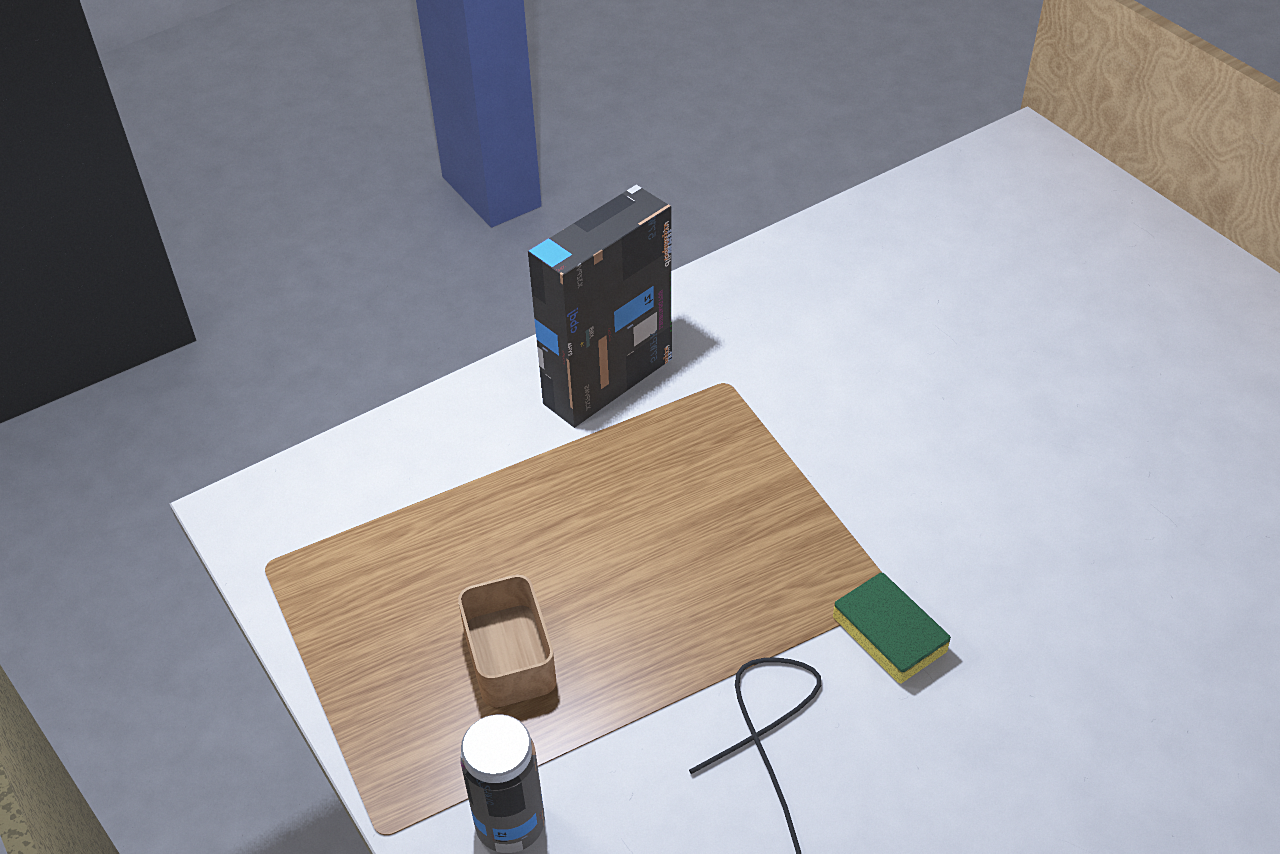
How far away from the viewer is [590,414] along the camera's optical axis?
5.428 feet

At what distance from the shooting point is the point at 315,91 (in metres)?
3.716

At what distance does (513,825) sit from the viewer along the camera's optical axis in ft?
4.092

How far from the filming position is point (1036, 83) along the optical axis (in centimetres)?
202.8

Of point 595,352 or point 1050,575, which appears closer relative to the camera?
point 1050,575

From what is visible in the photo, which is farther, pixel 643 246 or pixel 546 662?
pixel 643 246

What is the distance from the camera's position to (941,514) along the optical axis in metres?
1.549

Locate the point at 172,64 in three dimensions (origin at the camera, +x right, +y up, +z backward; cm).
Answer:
(-126.1, 97.8, -381.5)

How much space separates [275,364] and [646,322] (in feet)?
5.236

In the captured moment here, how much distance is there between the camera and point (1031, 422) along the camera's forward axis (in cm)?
163.9

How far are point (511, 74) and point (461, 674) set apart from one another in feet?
6.365

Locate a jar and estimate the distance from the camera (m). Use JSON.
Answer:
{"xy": [502, 783], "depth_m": 1.198}

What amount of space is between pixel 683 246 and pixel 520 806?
2176mm

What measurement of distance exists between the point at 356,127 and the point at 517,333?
89.5 centimetres

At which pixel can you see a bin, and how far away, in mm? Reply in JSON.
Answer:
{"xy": [507, 640], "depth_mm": 1441}

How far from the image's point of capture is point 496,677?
1353 millimetres

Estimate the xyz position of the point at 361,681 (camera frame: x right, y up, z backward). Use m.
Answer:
(-0.278, -0.254, -1.414)

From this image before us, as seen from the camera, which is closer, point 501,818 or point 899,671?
point 501,818

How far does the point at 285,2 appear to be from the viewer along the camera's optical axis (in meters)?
4.020
